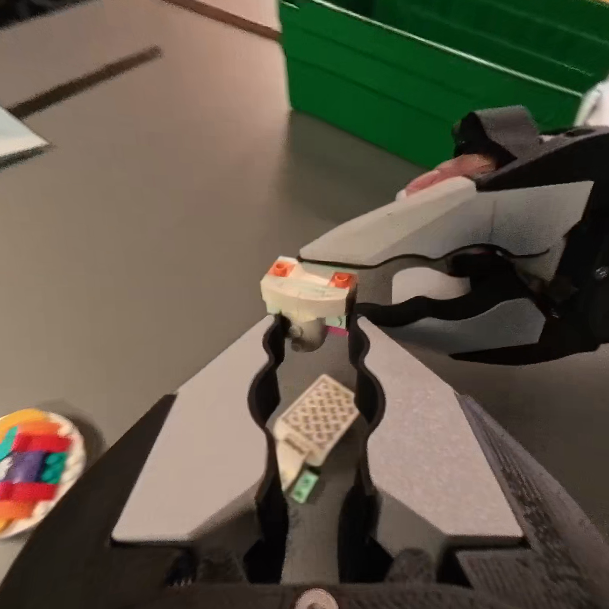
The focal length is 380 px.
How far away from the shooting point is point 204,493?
66 millimetres

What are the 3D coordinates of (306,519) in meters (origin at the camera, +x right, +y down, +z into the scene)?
(0.002, 0.116, 0.186)

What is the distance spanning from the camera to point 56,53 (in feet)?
1.61

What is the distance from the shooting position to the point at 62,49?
0.50 m

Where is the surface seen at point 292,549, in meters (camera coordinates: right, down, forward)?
(-0.005, 0.127, 0.177)

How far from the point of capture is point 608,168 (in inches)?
5.07

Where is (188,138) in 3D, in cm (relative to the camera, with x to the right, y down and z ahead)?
(-11.2, -15.8, 40.6)

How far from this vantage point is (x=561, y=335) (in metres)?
0.16

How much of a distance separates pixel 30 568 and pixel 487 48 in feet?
1.95

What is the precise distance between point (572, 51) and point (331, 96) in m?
0.27

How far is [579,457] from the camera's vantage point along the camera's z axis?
0.707 feet

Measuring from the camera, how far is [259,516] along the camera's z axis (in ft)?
0.21

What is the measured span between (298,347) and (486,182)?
0.09m

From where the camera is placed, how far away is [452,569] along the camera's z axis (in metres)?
0.06

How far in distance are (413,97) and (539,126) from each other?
109 millimetres

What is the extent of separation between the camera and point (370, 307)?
0.517 feet
